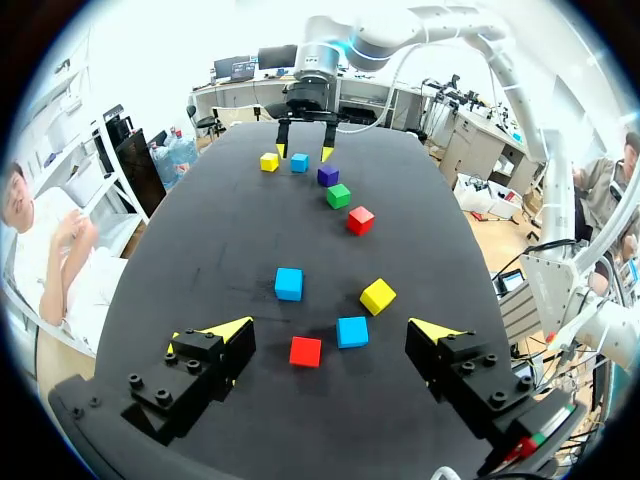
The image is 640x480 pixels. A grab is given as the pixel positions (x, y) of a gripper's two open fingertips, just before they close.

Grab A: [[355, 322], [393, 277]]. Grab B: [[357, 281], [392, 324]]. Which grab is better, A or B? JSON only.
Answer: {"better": "B", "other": "blocked"}

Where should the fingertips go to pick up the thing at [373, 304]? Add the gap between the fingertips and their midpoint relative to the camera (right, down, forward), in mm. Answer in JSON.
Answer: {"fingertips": [[345, 287], [405, 309]], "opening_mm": 87, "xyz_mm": [61, 71, 266]}

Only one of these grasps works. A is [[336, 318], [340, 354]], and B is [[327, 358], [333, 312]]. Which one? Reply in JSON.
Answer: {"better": "A", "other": "slips"}

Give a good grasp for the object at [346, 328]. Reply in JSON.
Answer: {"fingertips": [[326, 336], [371, 334]]}

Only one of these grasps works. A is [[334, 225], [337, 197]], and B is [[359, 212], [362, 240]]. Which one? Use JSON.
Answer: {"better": "B", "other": "misses"}

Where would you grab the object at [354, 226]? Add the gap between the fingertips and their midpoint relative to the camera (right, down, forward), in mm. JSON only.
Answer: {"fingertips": [[349, 210], [380, 234]], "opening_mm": 72, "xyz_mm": [58, -39, 351]}

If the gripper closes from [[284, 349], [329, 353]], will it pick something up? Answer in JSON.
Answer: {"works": true}

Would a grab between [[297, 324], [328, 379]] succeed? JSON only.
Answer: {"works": true}

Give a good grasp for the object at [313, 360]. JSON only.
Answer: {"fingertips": [[283, 351], [329, 356]]}

